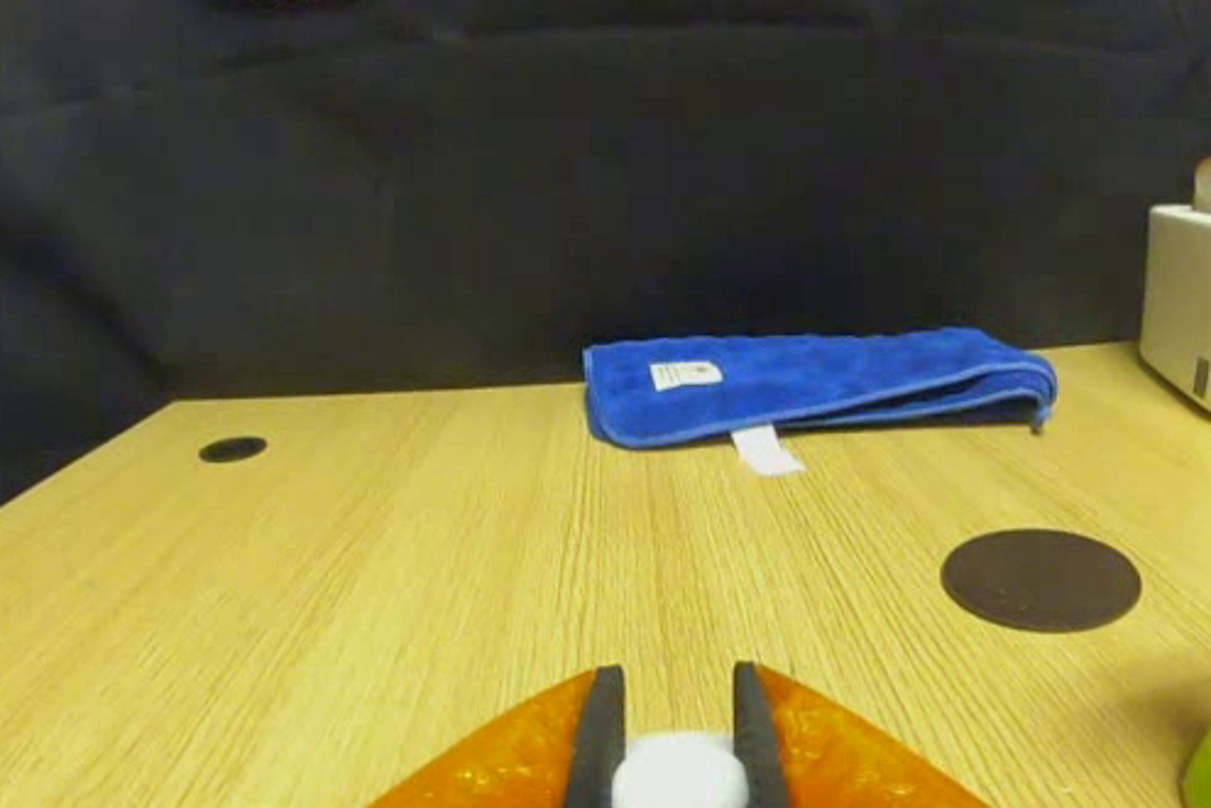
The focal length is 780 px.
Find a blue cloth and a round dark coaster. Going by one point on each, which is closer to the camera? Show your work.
Blue cloth: pixel (803, 378), depth ≈ 55.2 cm
Round dark coaster: pixel (1043, 581), depth ≈ 31.2 cm
Comparison: 31.2 < 55.2
Closer to the camera: round dark coaster
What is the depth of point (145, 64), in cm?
50.7
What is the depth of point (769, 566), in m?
0.36
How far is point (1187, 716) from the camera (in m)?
0.20
